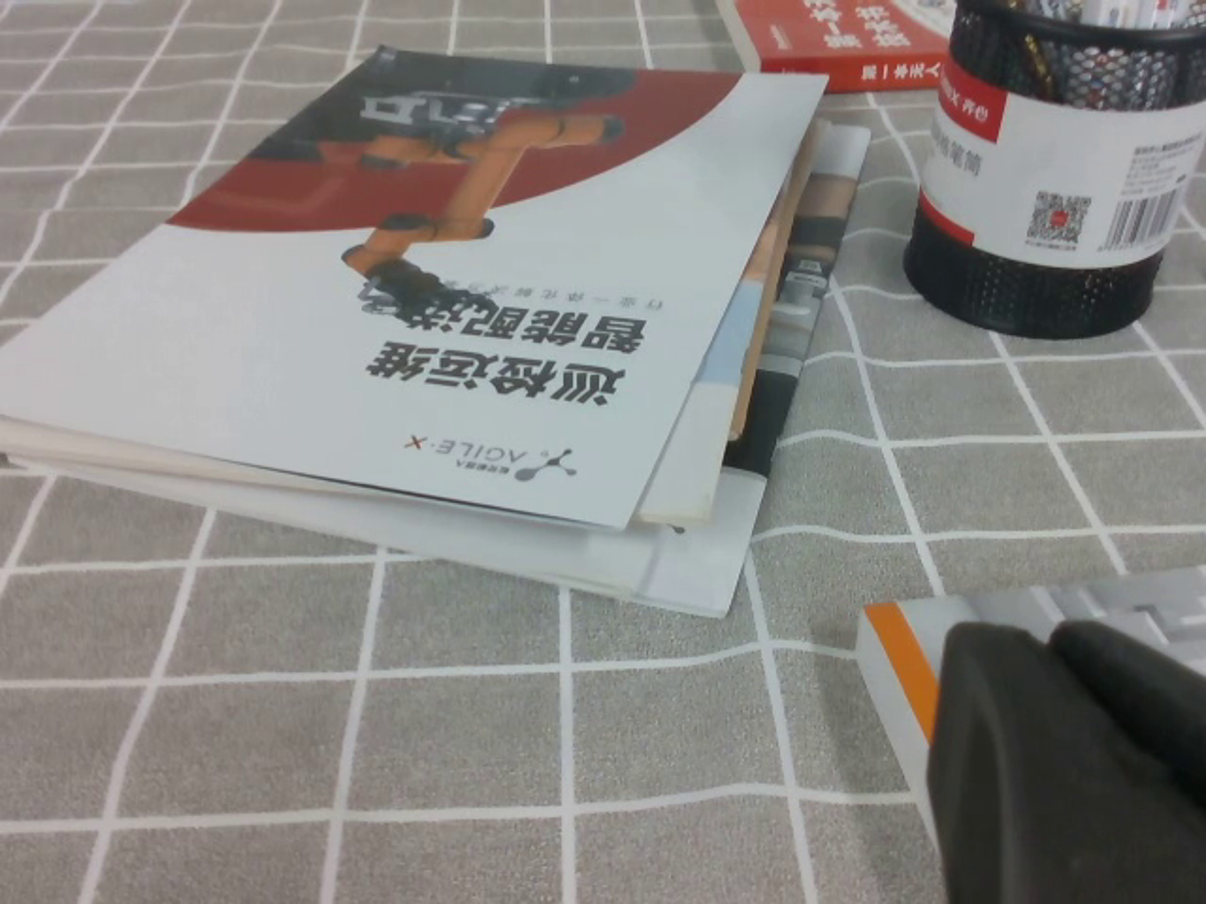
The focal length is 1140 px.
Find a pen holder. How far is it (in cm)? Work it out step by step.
Location: (1069, 127)
Opposite edges: (932, 131), (1190, 184)
Apparent size = √((1190 − 932)² + (184 − 131)²) = 263 px
Actual size ≈ 7.8 cm
Depth = focal length × actual size ÷ apparent size = 1140 × 7.8 ÷ 263 = 33.8 cm
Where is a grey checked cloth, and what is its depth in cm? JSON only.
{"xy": [253, 710], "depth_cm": 26.8}
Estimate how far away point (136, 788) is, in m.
0.253
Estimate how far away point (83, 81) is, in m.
0.549
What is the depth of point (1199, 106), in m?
0.328
